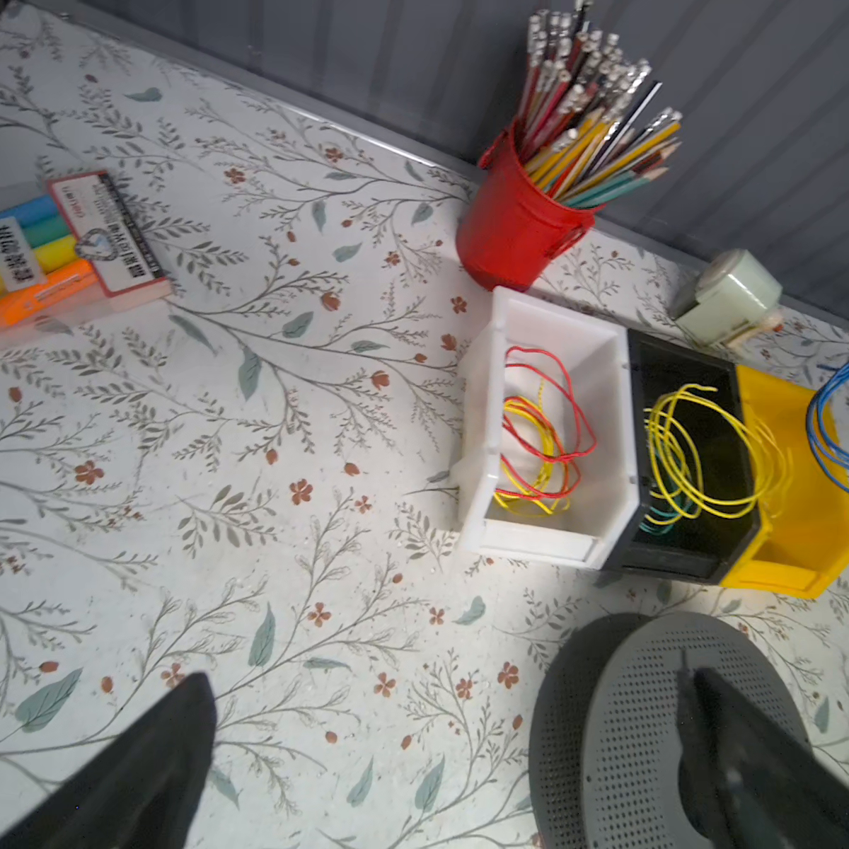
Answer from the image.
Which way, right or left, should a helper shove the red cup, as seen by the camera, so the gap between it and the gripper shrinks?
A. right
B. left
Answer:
B. left
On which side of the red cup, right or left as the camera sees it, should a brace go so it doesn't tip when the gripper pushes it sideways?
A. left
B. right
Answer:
B. right
